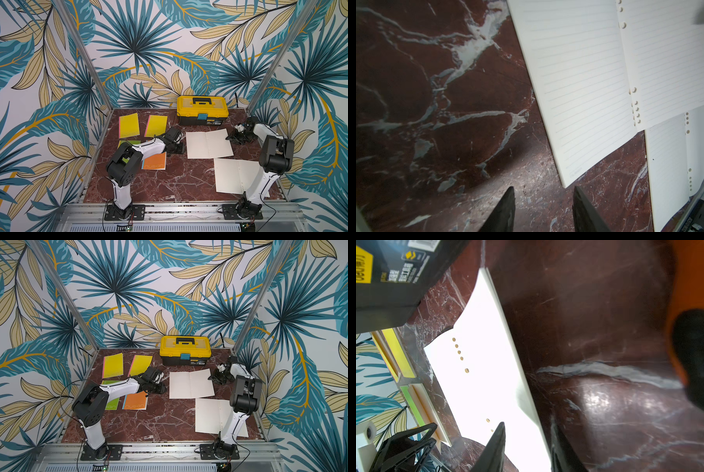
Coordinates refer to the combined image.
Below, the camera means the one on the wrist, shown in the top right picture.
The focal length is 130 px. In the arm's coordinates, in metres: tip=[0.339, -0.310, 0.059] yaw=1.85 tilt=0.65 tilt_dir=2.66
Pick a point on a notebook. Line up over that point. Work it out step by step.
Notebook: pixel (579, 81)
Spot straight below the gripper: (524, 170)
Gap right in the picture ≈ 0.066 m
Gap up in the picture ≈ 0.088 m
Picture right, in the arm's axes = (cos(yaw), sin(yaw)) = (cos(1.85), sin(1.85)) = (-0.276, 0.961)
Picture up, in the arm's axes = (-sin(yaw), cos(yaw)) = (-0.961, -0.276)
Move = gap right × picture right + gap up × picture up = 0.066 × (-0.276, 0.961) + 0.088 × (-0.961, -0.276) = (-0.103, 0.039) m
Target = tip + move = (0.339, -0.310) + (-0.103, 0.039) = (0.236, -0.271) m
Distance to move = √((-0.103)² + 0.039²) = 0.110 m
Lined up before moving (within 0.02 m)? 0.110 ≥ 0.02, so no
